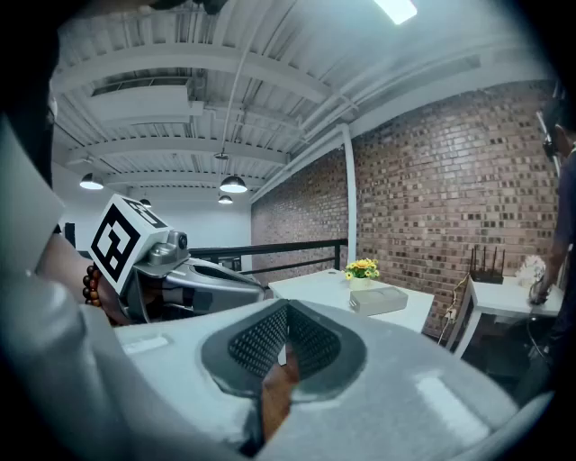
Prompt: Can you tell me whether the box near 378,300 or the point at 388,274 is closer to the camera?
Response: That would be the box near 378,300.

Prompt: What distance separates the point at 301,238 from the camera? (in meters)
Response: Approximately 2.676 meters.

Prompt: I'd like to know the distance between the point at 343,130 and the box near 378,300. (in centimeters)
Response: Somewhere around 193.5 centimeters.

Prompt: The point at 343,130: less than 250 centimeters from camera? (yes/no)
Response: Yes

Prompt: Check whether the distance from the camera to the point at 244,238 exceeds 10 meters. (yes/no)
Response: No

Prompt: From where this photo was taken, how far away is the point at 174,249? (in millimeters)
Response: Looks like 132 millimeters.

